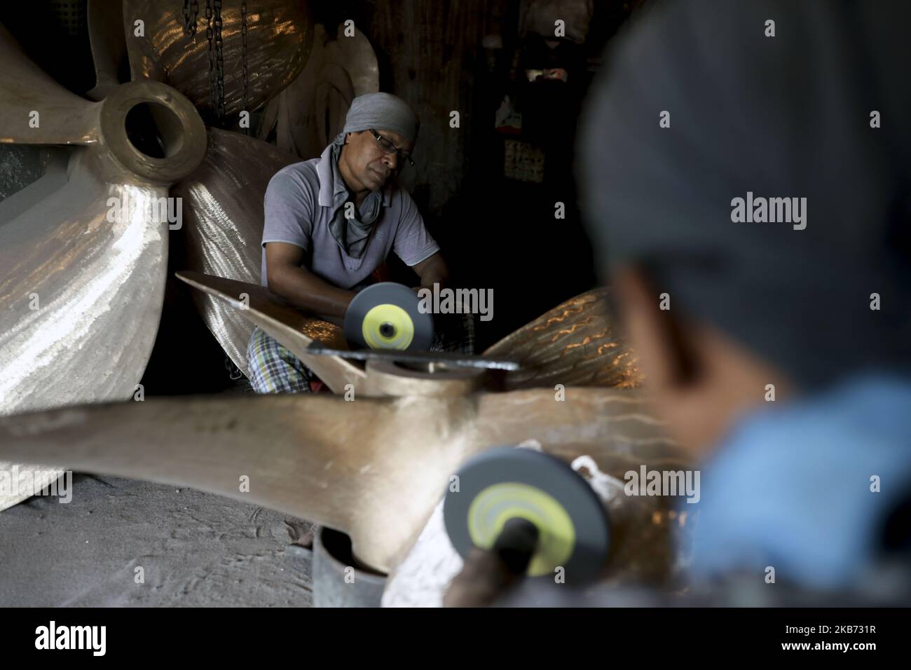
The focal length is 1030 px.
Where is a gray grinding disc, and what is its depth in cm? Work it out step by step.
Location: (534, 503)
Opposite edges: (457, 481), (609, 543)
Apparent span = sqrt((609 - 457)^2 + (543 - 481)^2) = 164 px
Physical span: about 20.1 cm
Depth = focal length * physical span / apparent span = 1030 * 20.1 / 164 = 126.2 cm
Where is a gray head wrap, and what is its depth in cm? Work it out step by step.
Location: (373, 204)
Opposite edges: (343, 250), (385, 93)
Apparent span = sqrt((385 - 343)^2 + (250 - 93)^2) = 163 px
Physical span: about 37.2 cm
Depth = focal length * physical span / apparent span = 1030 * 37.2 / 163 = 235.1 cm
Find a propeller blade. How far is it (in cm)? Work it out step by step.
Location: (228, 225)
Opposite edges: (233, 132), (235, 364)
Apparent span = sqrt((235 - 233)^2 + (364 - 132)^2) = 232 px
Physical span: about 61.4 cm
Depth = focal length * physical span / apparent span = 1030 * 61.4 / 232 = 272.6 cm
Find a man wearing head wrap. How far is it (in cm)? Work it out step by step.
Location: (340, 230)
Opposite edges: (263, 391), (400, 99)
Apparent span = sqrt((400 - 263)^2 + (391 - 99)^2) = 323 px
Physical span: about 74.1 cm
Depth = focal length * physical span / apparent span = 1030 * 74.1 / 323 = 236.3 cm
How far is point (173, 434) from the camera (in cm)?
138.2
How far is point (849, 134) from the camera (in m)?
1.00
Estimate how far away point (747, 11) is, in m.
1.02
